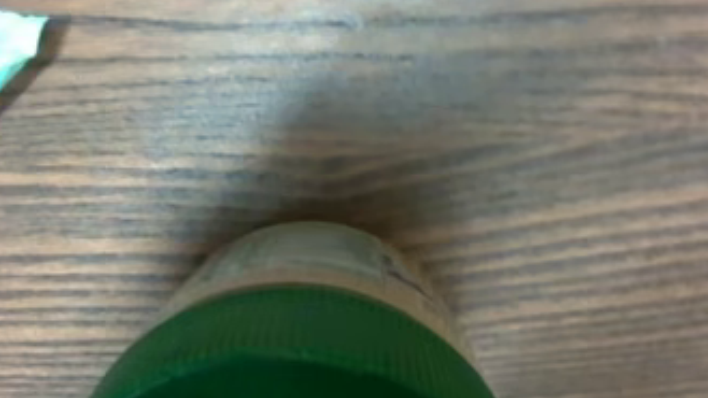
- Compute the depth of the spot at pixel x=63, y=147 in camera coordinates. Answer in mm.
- I'd estimate 156 mm.
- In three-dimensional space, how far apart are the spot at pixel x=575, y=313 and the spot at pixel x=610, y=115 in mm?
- It comes to 45 mm.
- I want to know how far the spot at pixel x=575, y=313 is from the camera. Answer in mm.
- It's 162 mm away.
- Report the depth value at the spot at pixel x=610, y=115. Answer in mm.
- The camera is 157 mm from the spot at pixel x=610, y=115.
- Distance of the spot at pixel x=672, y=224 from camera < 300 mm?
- Yes.
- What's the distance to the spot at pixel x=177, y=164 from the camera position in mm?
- The depth is 157 mm.
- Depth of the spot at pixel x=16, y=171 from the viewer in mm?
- The spot at pixel x=16, y=171 sits about 157 mm away.
